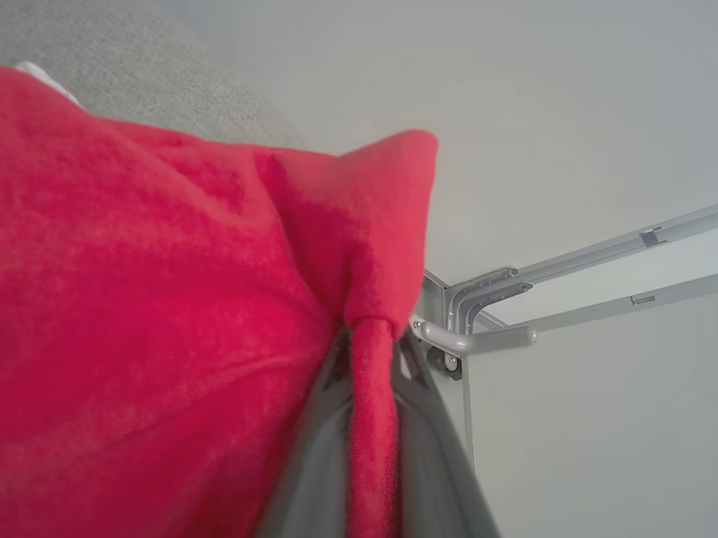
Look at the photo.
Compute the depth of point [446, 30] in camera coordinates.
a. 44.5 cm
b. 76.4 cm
a. 44.5 cm
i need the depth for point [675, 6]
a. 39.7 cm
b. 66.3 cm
a. 39.7 cm
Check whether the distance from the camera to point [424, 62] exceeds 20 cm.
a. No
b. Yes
b. Yes
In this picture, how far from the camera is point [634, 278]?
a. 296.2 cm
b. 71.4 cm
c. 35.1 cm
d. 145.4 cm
b. 71.4 cm
